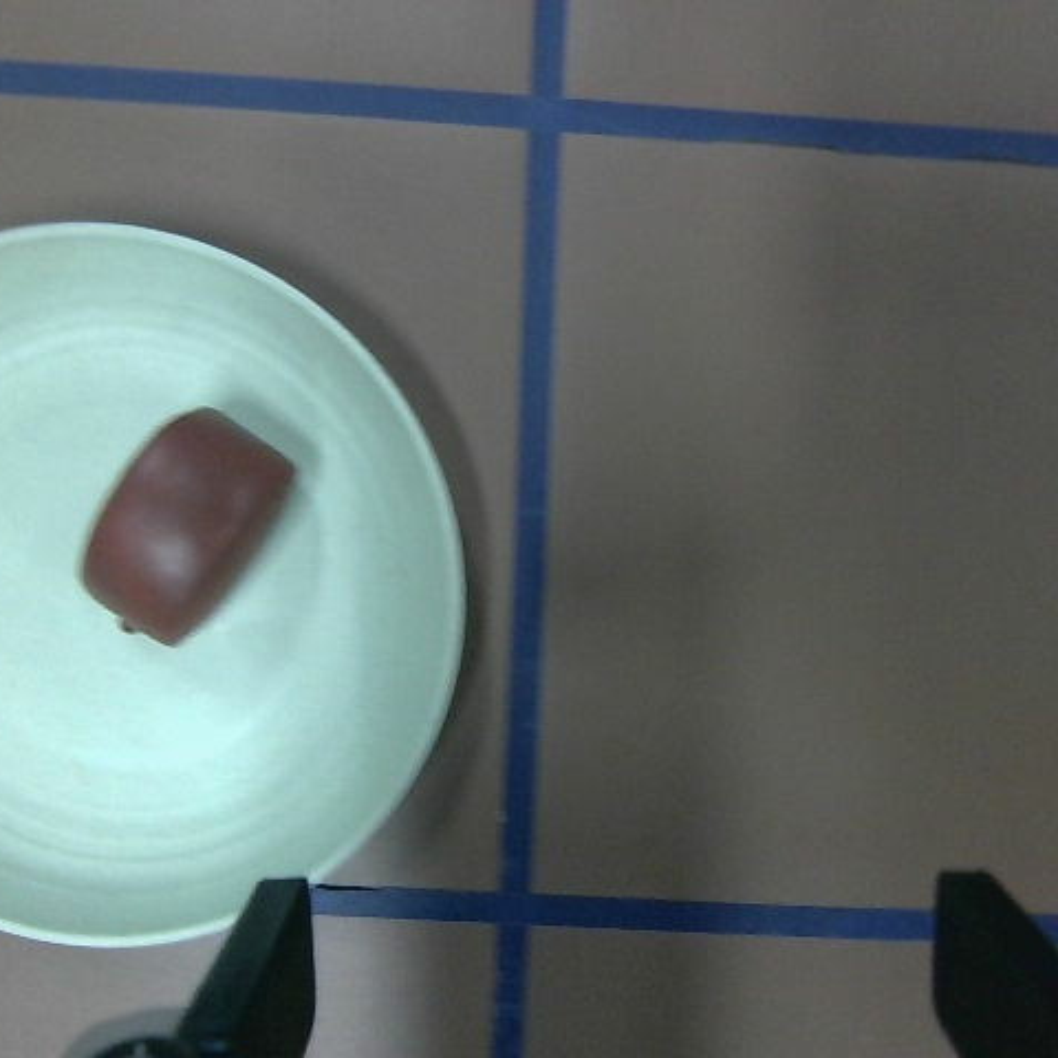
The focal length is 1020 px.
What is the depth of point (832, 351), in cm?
31.1
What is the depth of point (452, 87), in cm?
30.4
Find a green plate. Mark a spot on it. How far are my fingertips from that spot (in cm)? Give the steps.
Where the fingertips would meet: pixel (616, 898), depth ≈ 16.0 cm
Green plate: pixel (73, 781), depth ≈ 30.7 cm
Forward = object depth - fingertip depth = 30.7 - 16.0 = 14.7 cm
Right of the fingertips ≈ -15.3 cm
Down from the fingertips ≈ 1.8 cm
Total distance = sqrt(forward^2 + right^2 + down^2) = sqrt(14.7^2 + (-15.3)^2 + 1.8^2) = 21.3 cm
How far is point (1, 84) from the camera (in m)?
0.300
